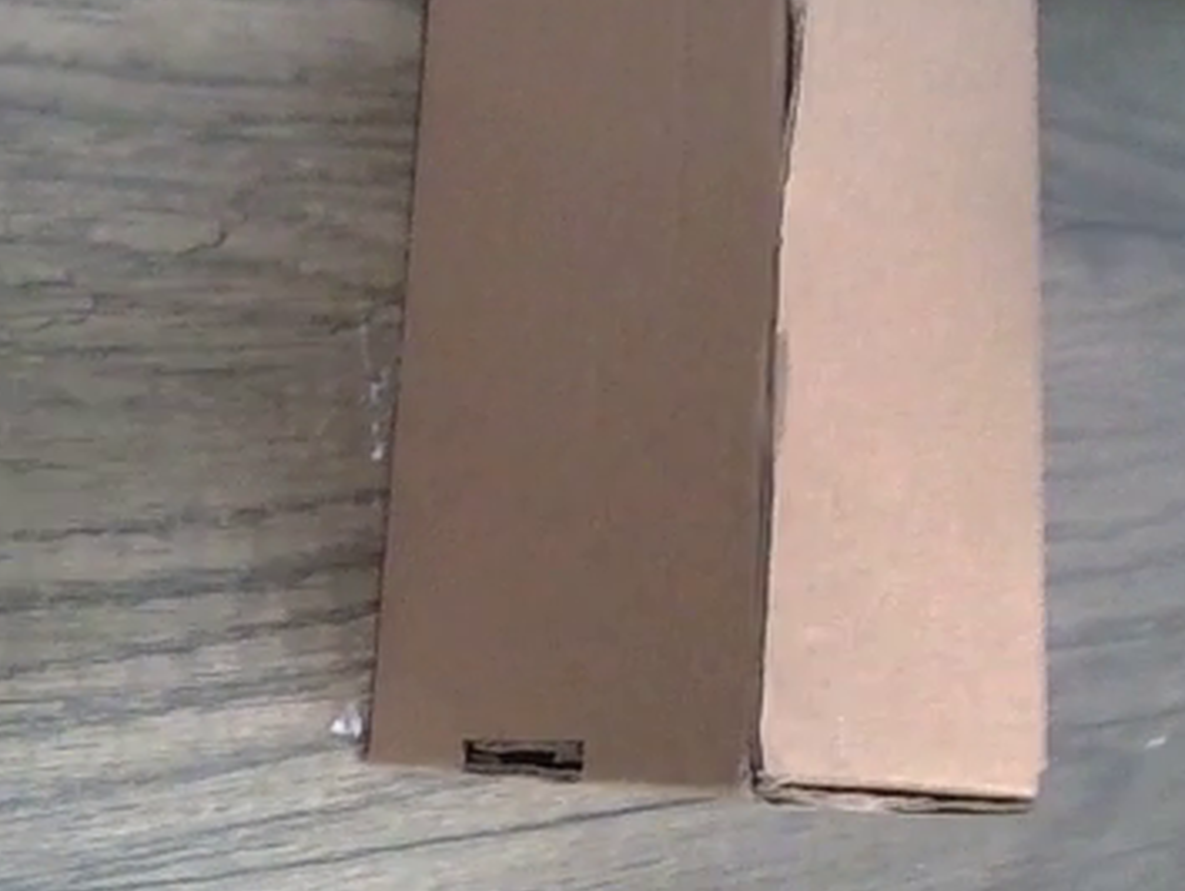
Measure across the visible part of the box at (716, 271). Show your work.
True size ≈ 9.9 cm
Edge pixels: (413, 271), (1036, 271)
Size in the image = 1036 - 413 = 623 px
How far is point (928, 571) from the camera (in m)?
0.158
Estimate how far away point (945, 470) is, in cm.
16.2
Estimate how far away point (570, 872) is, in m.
0.238
